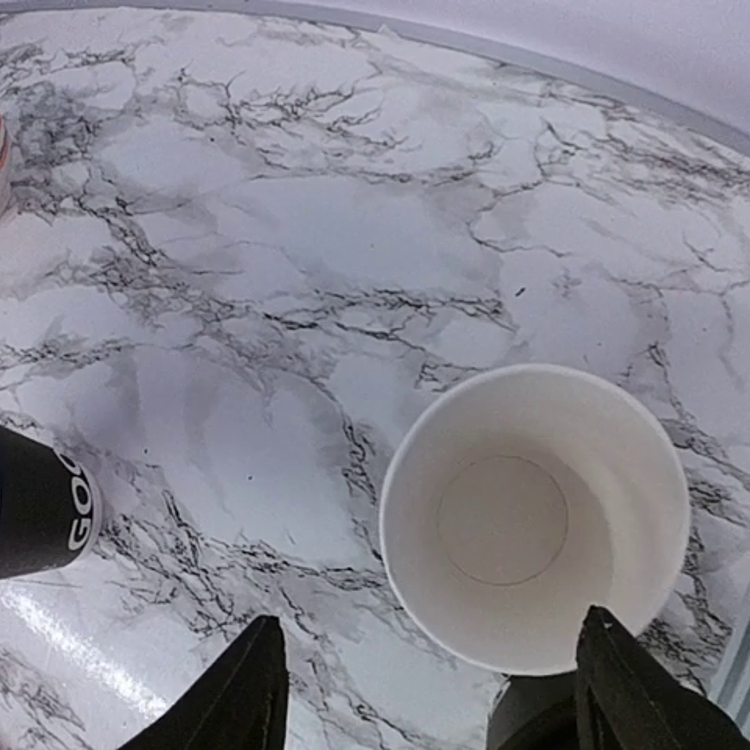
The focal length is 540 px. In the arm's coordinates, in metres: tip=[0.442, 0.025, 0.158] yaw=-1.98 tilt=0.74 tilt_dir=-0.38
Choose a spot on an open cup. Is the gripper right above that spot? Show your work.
Open cup: pixel (533, 516)
Spot straight below the gripper: (435, 605)
Error right in the image ≈ 0.044 m
Error up in the image ≈ 0.027 m
Image right, in the arm's axes = (cos(yaw), sin(yaw)) = (cos(-1.98), sin(-1.98)) = (-0.398, -0.917)
Image up, in the arm's axes = (-sin(yaw), cos(yaw)) = (0.917, -0.398)
Move = error right × image right + error up × image up = 0.044 × (-0.398, -0.917) + 0.027 × (0.917, -0.398) = (0.007, -0.051) m
New position = tip + move = (0.442, 0.025) + (0.007, -0.051) = (0.449, -0.026) m
Length of the move = √(0.007² + (-0.051)²) = 0.051 m
Lined up (within 0.02 m)? 0.051 ≥ 0.02, so no
